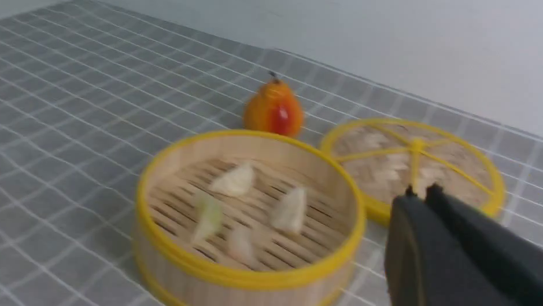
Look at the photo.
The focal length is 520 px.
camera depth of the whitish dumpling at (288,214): 513 millimeters
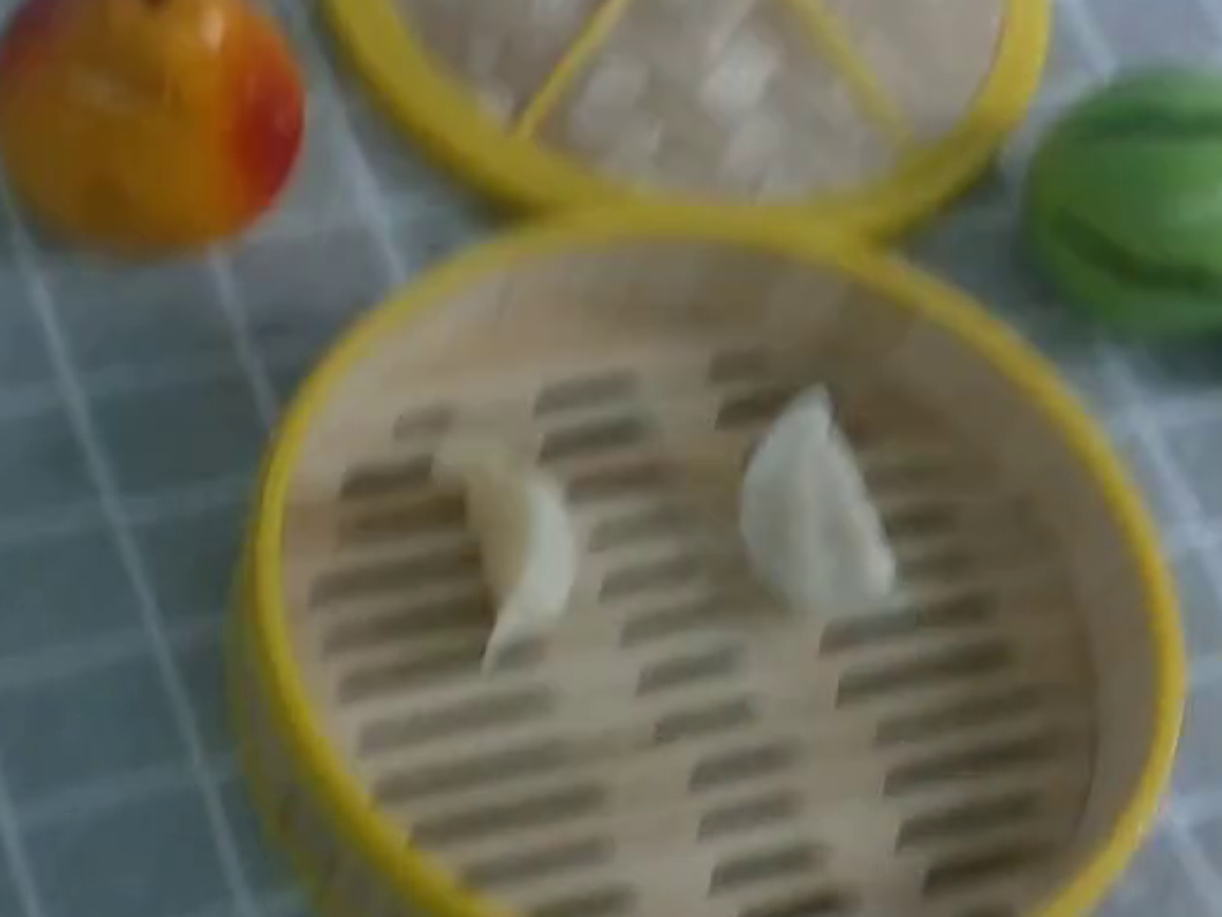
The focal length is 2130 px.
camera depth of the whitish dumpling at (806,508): 510 millimeters
